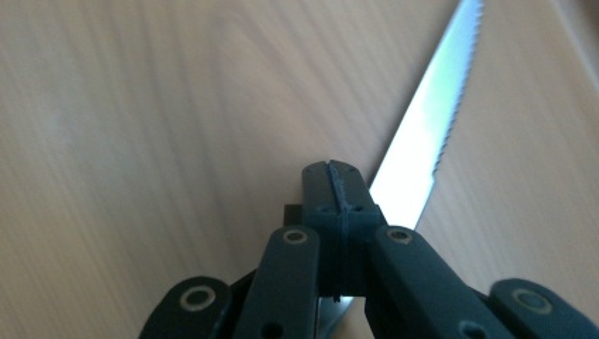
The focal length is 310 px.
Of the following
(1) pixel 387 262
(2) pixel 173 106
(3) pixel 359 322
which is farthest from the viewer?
(2) pixel 173 106

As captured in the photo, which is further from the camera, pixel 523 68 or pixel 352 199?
pixel 523 68

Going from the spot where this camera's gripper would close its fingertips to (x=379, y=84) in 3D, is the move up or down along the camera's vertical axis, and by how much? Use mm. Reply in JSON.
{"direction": "up", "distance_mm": 38}

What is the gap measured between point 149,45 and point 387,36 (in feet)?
0.29

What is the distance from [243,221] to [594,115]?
131 mm

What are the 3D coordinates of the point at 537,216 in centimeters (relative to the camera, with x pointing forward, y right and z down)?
(10.9, 8.5, 1.7)

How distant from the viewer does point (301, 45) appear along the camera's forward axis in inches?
4.44

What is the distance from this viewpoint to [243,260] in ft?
0.37

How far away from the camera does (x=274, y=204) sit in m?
0.11

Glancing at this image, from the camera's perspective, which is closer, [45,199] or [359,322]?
[359,322]

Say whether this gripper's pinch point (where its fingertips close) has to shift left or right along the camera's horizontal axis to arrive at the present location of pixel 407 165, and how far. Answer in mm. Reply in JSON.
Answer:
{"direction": "right", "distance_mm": 30}

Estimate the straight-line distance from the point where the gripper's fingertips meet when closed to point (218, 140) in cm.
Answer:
4.2

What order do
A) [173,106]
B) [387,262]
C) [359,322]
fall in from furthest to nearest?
1. [173,106]
2. [359,322]
3. [387,262]

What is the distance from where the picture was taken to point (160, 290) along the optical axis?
0.372 ft

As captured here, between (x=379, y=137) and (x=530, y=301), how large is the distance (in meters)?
0.07

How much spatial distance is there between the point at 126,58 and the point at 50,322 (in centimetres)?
10.4

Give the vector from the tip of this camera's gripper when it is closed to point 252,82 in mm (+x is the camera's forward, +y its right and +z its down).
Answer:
(1, -26, -38)

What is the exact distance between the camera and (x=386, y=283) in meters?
0.06

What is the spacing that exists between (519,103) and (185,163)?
12.3 cm

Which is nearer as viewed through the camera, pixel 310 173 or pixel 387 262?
pixel 387 262

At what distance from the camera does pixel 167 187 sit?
11.4 centimetres

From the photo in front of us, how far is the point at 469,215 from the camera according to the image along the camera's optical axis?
110mm

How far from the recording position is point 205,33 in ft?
0.38

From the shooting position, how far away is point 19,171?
11.7 cm

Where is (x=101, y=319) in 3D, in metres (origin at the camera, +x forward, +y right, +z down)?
(0.114, -0.074, 0.057)

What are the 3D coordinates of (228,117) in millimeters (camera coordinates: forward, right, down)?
(113, -26, -19)

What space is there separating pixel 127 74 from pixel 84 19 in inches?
1.09
